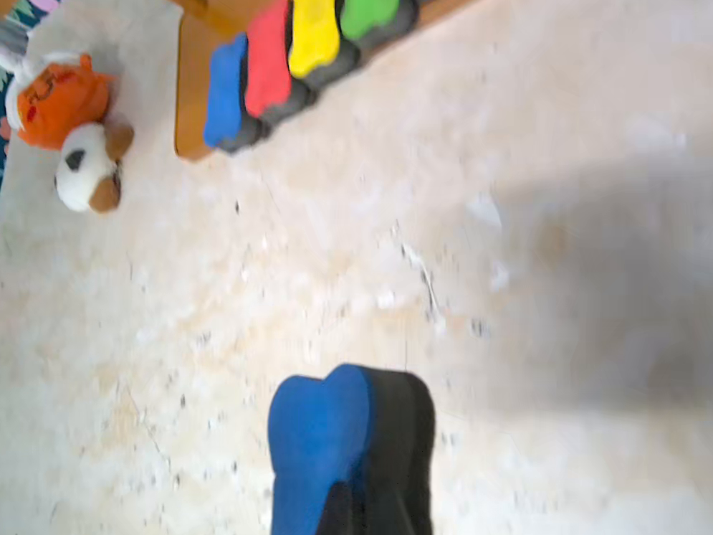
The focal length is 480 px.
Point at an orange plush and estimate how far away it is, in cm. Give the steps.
Position in the image: (66, 97)
Endpoints: (25, 141), (95, 72)
Size in pixels = √((95 - 25)² + (141 - 72)²) = 98 px
True size ≈ 9.1 cm
Depth = focal length · true size / size in pixels = 480 · 9.1 / 98 = 44.6 cm
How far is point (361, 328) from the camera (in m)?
0.246
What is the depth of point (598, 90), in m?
0.199
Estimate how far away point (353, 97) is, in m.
0.281
